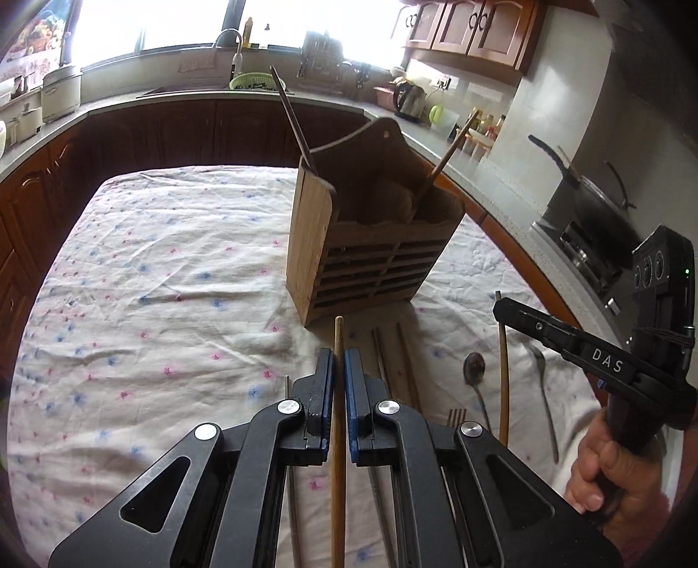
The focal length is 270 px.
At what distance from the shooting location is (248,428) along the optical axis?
72 millimetres

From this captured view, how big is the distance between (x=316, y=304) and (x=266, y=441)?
180 mm

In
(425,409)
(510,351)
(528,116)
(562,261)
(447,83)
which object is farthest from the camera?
(447,83)

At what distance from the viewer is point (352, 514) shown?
5.73 inches

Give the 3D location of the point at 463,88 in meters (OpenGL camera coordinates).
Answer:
(0.742, 1.151, -1.114)

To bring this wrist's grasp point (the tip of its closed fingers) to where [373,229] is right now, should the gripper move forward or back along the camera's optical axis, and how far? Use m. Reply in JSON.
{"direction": "forward", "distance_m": 0.066}

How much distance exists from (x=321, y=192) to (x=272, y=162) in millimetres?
1249

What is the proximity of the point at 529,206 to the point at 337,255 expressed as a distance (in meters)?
0.85

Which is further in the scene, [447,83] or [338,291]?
[447,83]

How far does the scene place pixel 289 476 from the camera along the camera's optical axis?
158 millimetres

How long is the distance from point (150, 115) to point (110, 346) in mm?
1240

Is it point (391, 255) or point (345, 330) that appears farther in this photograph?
point (345, 330)

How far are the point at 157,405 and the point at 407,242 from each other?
0.25m

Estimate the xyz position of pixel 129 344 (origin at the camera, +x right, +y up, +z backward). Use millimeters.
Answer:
(-186, -52, -187)

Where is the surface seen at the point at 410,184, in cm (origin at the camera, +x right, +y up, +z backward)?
(7.6, 10.4, -25.4)

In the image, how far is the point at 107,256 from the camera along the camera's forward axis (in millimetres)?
241

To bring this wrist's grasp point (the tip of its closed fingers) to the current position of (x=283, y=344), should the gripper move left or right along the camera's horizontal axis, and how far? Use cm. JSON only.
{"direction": "left", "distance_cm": 4.6}

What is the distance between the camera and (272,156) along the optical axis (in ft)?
4.00

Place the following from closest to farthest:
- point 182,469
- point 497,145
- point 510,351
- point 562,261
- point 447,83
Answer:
1. point 182,469
2. point 510,351
3. point 562,261
4. point 497,145
5. point 447,83

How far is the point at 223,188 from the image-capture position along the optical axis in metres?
0.39

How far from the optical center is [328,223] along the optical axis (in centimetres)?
17.4

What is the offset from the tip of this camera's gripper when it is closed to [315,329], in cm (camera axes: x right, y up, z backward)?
(-2.0, -0.6, -12.4)

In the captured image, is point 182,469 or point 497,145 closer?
point 182,469

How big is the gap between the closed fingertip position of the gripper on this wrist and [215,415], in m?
0.12

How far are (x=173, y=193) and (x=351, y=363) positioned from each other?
0.40 meters

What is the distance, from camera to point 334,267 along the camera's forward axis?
0.697 feet

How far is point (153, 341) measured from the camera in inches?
7.78
